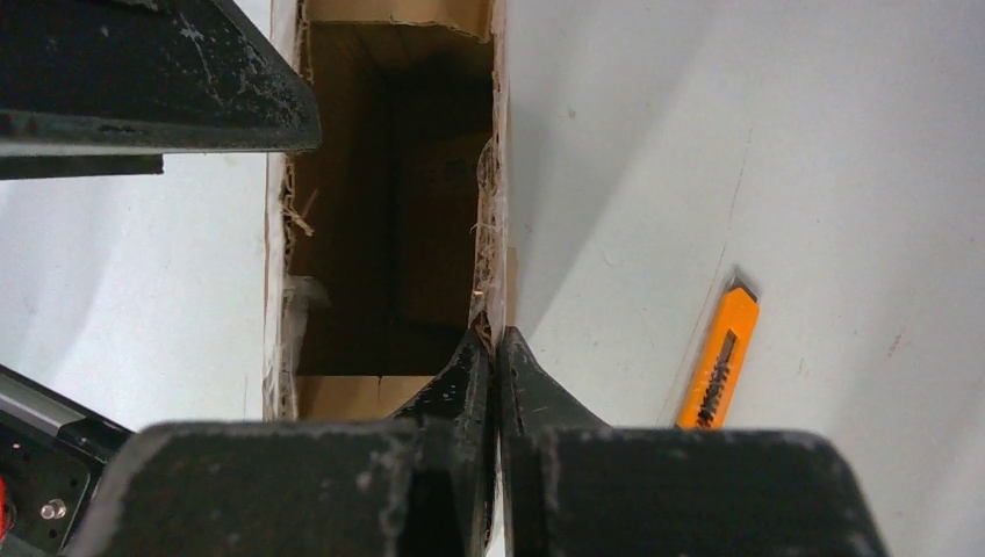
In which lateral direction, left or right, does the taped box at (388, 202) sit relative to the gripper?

left

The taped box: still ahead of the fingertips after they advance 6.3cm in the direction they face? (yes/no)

Yes

